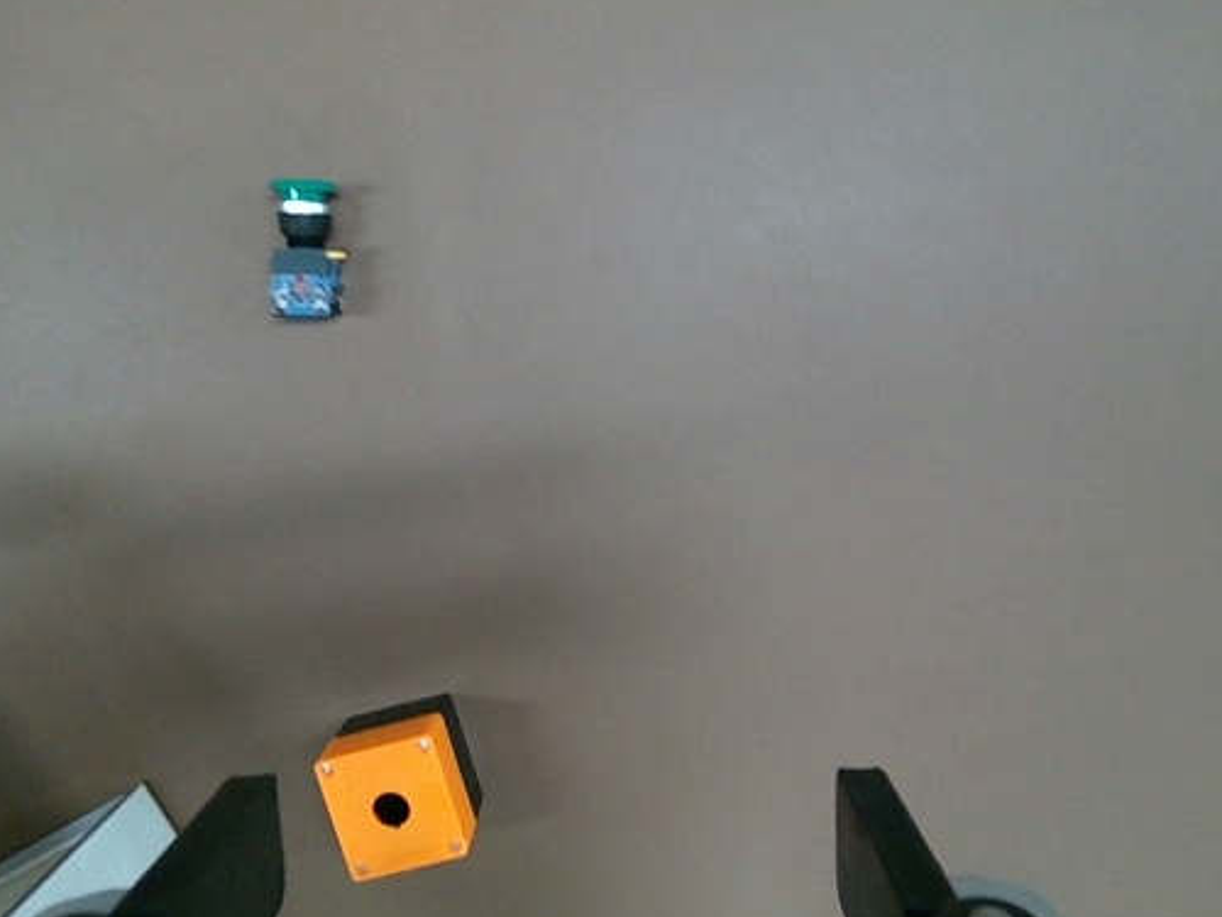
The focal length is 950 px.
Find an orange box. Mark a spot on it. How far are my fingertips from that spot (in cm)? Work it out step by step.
Where the fingertips would meet: pixel (559, 788), depth ≈ 16.4 cm
Orange box: pixel (397, 776), depth ≈ 54.6 cm
Ahead = object depth - fingertip depth = 54.6 - 16.4 = 38.2 cm
Right of the fingertips ≈ -11.9 cm
Down from the fingertips ≈ 13.3 cm
Distance = √(ahead² + right² + down²) = √(38.2² + (-11.9)² + 13.3²) = 42.2 cm
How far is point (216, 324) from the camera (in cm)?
57.4
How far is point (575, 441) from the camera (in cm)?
58.0
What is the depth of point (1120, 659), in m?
0.591
